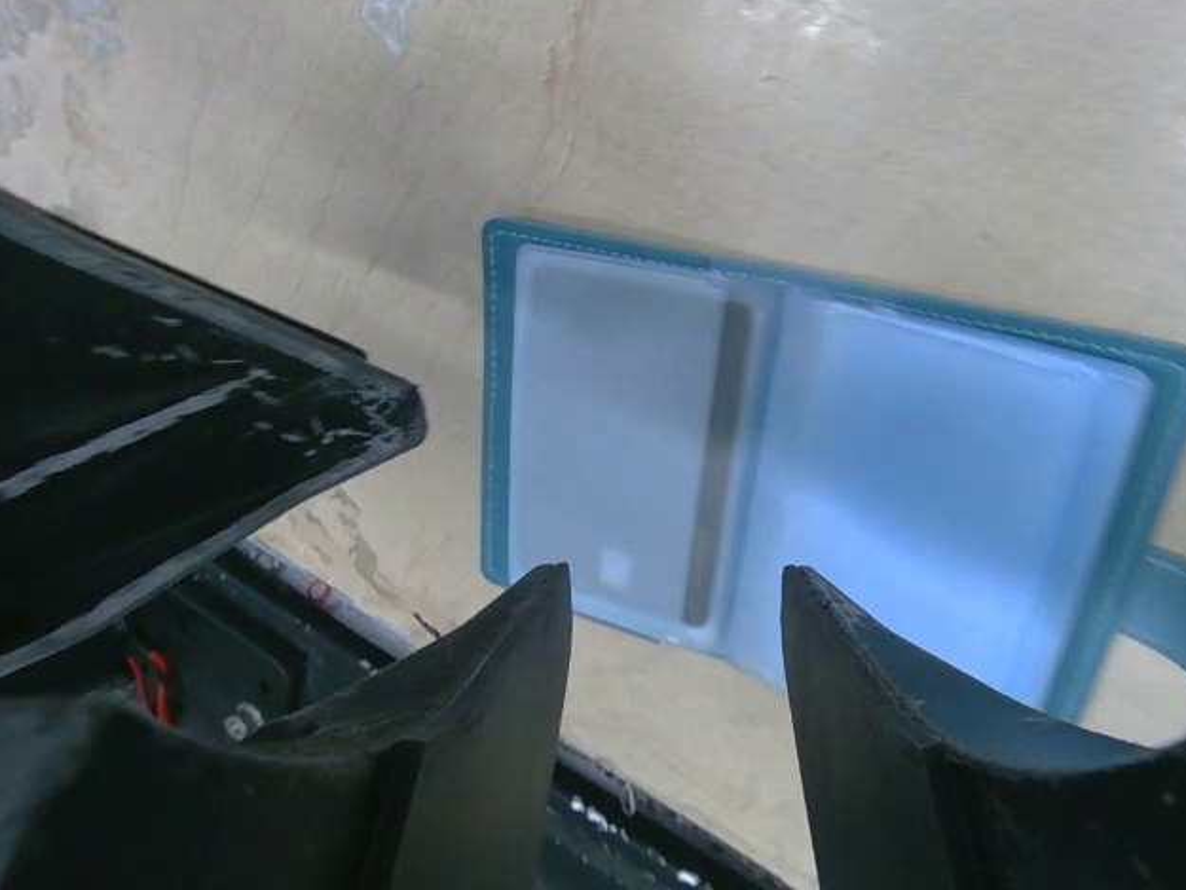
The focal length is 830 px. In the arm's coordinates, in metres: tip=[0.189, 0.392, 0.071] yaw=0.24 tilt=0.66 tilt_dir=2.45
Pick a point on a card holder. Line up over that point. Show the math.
Card holder: at (754, 416)
Going straight down, the gripper lands at: (765, 502)
Offset right in the picture ~ -0.002 m
Offset up in the picture ~ 0.021 m
Picture right, in the arm's axes = (cos(yaw), sin(yaw)) = (cos(0.24), sin(0.24)) = (0.971, 0.238)
Picture up, in the arm's axes = (-sin(yaw), cos(yaw)) = (-0.238, 0.971)
Move = offset right * picture right + offset up * picture up = -0.002 * (0.971, 0.238) + 0.021 * (-0.238, 0.971) = (-0.007, 0.020) m
Target = tip + move = (0.189, 0.392) + (-0.007, 0.020) = (0.182, 0.412) m
Length of the move = sqrt((-0.007)**2 + 0.020**2) = 0.021 m
Lined up before the move (within 0.02 m)? 0.021 >= 0.02, so no
